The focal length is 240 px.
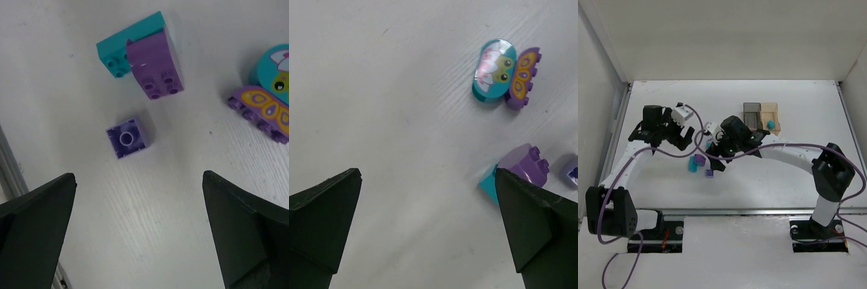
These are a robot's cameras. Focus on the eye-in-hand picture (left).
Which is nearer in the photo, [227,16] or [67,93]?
[227,16]

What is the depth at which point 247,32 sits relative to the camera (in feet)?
0.693

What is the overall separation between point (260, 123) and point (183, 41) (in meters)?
0.103

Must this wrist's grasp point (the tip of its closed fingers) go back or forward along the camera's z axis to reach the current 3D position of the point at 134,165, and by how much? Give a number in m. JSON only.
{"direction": "forward", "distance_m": 0.098}

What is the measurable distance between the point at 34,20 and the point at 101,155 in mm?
162

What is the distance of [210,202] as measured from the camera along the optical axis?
0.132 meters

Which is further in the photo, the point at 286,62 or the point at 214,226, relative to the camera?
the point at 286,62

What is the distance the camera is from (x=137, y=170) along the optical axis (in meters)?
0.247

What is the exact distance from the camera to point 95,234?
0.265 m

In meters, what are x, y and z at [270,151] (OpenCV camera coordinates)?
(0.116, 0.007, 0.217)

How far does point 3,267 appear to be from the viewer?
76mm

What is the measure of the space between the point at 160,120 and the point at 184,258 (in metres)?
0.145

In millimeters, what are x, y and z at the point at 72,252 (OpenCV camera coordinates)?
(-84, 125, 274)

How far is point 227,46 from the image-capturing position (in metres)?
0.216

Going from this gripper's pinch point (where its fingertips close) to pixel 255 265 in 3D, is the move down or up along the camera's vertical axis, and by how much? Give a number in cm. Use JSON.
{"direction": "down", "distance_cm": 1.9}

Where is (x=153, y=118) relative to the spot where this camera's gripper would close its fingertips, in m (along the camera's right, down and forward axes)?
(0.013, -0.046, 0.089)

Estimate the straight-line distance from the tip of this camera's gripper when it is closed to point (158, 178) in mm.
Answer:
97

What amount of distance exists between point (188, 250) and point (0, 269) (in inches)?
8.06

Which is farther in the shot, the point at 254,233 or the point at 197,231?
the point at 197,231

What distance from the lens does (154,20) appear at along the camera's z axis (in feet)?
0.650

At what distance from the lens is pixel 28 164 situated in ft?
0.902

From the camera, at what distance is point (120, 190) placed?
25.3 centimetres

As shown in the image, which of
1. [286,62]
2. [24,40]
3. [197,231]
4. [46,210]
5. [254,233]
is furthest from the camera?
[24,40]

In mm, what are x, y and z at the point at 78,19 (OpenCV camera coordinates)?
(-68, -128, 244)

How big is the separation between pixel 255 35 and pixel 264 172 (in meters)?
0.125

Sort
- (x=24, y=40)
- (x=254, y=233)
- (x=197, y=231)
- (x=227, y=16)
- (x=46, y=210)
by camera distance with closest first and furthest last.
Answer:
(x=254, y=233), (x=46, y=210), (x=227, y=16), (x=197, y=231), (x=24, y=40)

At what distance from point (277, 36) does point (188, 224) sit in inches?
7.63
